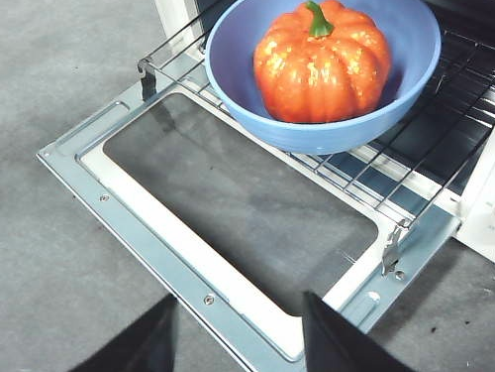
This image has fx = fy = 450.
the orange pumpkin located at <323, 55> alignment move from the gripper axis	Right by 4.7 centimetres and up by 5.7 centimetres.
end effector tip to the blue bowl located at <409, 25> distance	22.4 centimetres.
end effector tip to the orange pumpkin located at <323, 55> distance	17.5 centimetres.
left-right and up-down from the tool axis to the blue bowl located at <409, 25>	Right by 10.3 centimetres and up by 7.2 centimetres.
